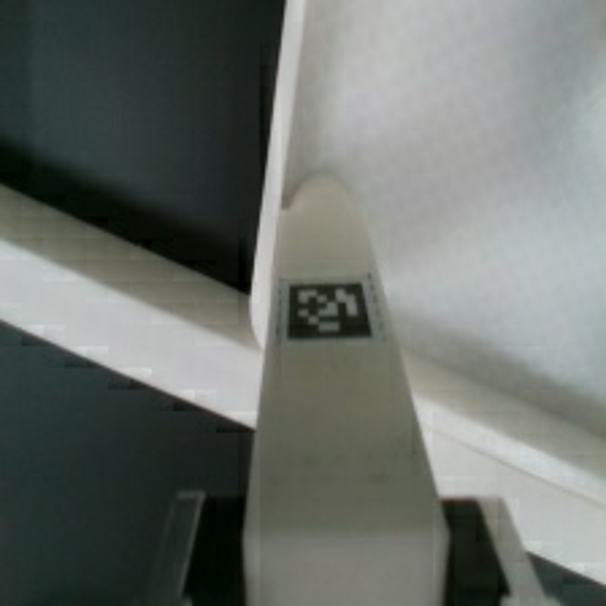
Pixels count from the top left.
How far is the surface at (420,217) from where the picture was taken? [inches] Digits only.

7.3

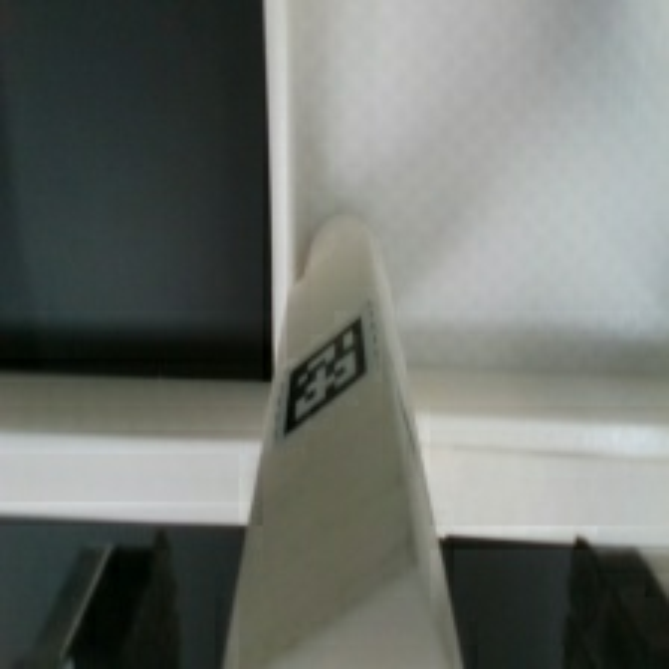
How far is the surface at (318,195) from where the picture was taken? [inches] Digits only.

7.2

